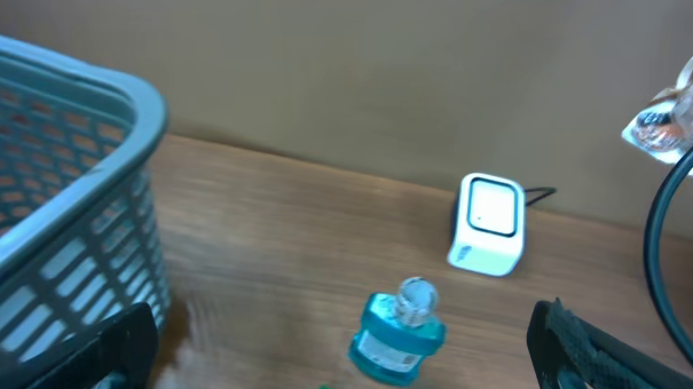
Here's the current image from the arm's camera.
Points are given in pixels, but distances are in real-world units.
Straight-line distance, the point at (99, 219) to the point at (142, 362): 193 mm.
The picture puts the point at (142, 362) at a depth of 89 mm.
The distance between the camera and the point at (146, 338) comes out to 91 mm.
Of the point at (99, 219) and the point at (436, 24), the more distant from the viewpoint is the point at (436, 24).
The point at (54, 139) is at a depth of 336 mm.
The camera is separated from the point at (454, 364) by 441 mm.
The estimated depth of the point at (214, 293) from the camera is 466 mm.
Going straight from the point at (146, 338) to the point at (454, 364) covers 426 mm.
